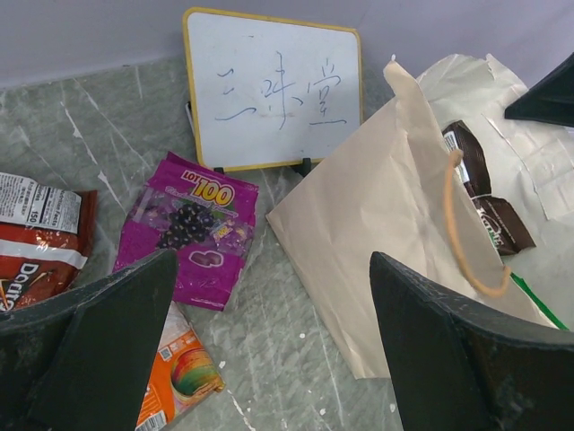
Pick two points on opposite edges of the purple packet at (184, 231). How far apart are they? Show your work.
Physical size ~ 14.2 cm
Opposite edges: (131, 210), (245, 255)
Size in the image = sqrt((245 - 131)**2 + (255 - 210)**2) = 123 px
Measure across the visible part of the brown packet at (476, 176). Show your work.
Physical size ~ 16.1 cm
Opposite edges: (449, 126), (518, 252)
Size in the image = sqrt((518 - 449)**2 + (252 - 126)**2) = 144 px
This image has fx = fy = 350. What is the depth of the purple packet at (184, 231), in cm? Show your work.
Distance from the camera = focal length * physical size / size in the image = 350 * 14.2 / 123 = 40.4 cm
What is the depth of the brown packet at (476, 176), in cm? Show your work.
Distance from the camera = focal length * physical size / size in the image = 350 * 16.1 / 144 = 39.1 cm
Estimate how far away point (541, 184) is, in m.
0.376
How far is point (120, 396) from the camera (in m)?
0.101
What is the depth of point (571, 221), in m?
0.344
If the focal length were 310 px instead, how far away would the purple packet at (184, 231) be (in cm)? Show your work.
Distance from the camera = focal length * physical size / size in the image = 310 * 14.2 / 123 = 35.8 cm
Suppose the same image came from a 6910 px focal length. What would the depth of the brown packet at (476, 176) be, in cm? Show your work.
Distance from the camera = focal length * physical size / size in the image = 6910 * 16.1 / 144 = 772.6 cm
